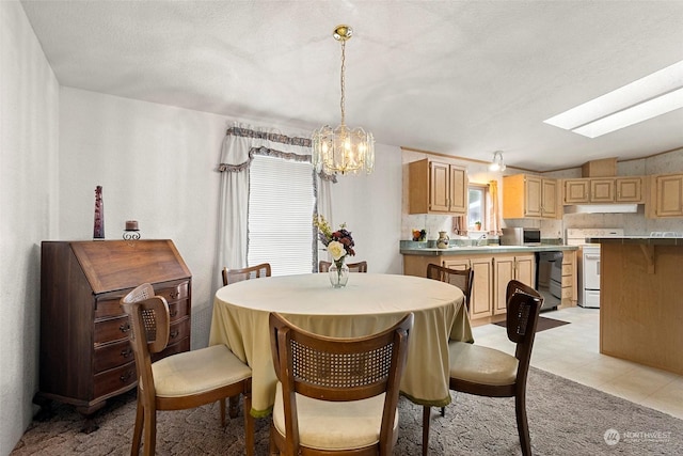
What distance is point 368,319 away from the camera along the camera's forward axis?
5.14 feet

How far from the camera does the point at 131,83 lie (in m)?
2.69

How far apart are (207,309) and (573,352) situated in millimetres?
3639

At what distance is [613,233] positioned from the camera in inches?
235

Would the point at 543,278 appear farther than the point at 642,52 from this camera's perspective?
Yes

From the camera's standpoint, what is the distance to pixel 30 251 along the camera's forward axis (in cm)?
209

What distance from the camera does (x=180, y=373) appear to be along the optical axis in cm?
164

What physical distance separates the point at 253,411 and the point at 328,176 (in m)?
2.79

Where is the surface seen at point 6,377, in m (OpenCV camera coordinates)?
(-1.76, 0.79, 1.77)

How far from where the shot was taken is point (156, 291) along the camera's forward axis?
2.36 m

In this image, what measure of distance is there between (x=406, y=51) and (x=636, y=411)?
2.91 m

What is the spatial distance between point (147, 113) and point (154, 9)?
51.6 inches

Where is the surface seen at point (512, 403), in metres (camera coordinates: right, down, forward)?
(1.19, 1.22, 2.34)

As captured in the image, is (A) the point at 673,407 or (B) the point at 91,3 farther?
(A) the point at 673,407

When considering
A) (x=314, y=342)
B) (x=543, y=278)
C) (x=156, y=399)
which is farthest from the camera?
(x=543, y=278)

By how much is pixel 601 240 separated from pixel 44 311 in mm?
4547

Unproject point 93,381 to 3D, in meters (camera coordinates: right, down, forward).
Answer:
(-1.48, 0.92, 2.00)

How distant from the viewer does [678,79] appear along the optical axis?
354 centimetres

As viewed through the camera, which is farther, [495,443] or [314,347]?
[495,443]

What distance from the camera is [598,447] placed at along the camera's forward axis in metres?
1.84

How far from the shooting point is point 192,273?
3215 mm

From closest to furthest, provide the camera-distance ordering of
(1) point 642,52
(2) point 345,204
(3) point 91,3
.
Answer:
1. (3) point 91,3
2. (1) point 642,52
3. (2) point 345,204

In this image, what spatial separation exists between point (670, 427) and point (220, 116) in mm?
4184
